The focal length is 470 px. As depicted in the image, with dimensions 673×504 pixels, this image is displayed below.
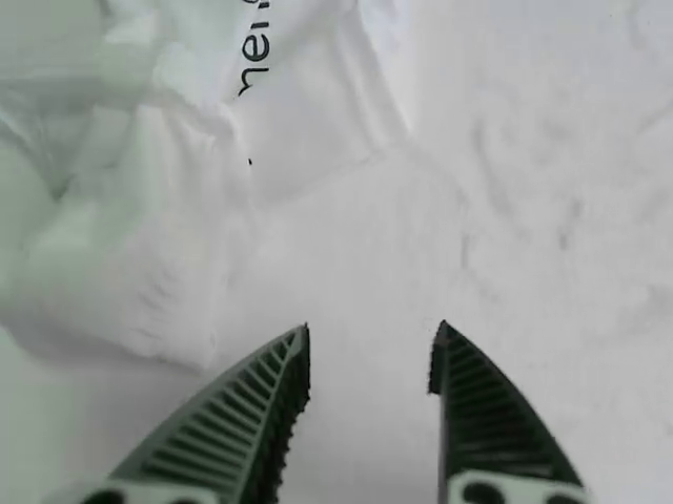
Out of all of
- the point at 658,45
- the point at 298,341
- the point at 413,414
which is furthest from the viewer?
the point at 413,414

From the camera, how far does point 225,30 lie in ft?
0.705

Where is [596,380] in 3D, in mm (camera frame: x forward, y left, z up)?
(209, -113, -56)

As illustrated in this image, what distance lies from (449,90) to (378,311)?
0.103m

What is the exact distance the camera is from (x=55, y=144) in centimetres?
22.5

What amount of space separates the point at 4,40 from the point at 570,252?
29.0cm

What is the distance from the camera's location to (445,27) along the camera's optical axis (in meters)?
0.200

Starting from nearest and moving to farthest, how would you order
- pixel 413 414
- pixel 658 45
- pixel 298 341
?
pixel 298 341, pixel 658 45, pixel 413 414

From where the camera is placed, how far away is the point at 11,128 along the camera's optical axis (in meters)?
0.244

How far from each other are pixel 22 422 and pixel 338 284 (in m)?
0.201

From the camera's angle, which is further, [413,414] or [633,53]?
[413,414]

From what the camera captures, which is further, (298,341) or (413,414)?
(413,414)

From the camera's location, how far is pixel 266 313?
232mm

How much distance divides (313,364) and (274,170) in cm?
9.5

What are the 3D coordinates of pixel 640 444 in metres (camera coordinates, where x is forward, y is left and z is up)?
(0.209, -0.134, -0.085)

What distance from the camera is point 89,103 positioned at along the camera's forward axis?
19.8cm

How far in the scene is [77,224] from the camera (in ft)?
0.607

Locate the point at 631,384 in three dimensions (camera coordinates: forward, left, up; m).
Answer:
(0.206, -0.127, -0.058)

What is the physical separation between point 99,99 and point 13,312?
0.091 m

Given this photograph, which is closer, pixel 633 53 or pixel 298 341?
pixel 298 341

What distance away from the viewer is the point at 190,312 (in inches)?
7.98

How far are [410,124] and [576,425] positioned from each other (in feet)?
0.503

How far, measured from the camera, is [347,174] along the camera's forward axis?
0.216 meters
